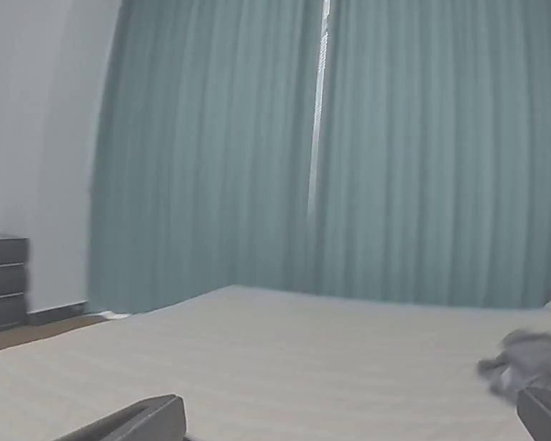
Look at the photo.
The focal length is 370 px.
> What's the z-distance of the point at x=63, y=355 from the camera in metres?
0.80 m
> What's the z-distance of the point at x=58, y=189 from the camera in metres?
2.34 m
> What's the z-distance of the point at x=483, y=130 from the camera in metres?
1.73 m
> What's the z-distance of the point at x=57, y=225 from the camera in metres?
2.35 m
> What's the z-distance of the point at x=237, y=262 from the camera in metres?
2.24 m
